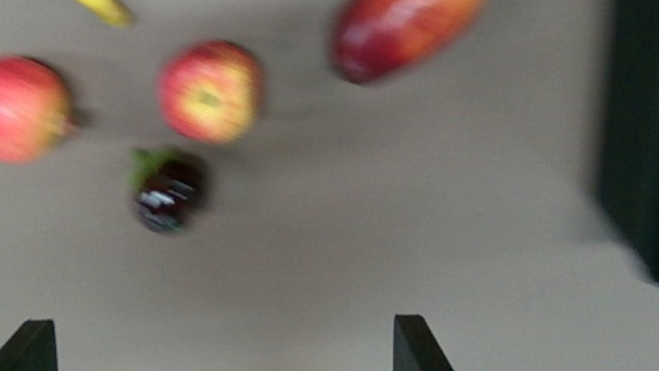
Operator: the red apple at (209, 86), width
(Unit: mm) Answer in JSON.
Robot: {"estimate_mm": 71}
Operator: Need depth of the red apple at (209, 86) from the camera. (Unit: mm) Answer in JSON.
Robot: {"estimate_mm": 388}
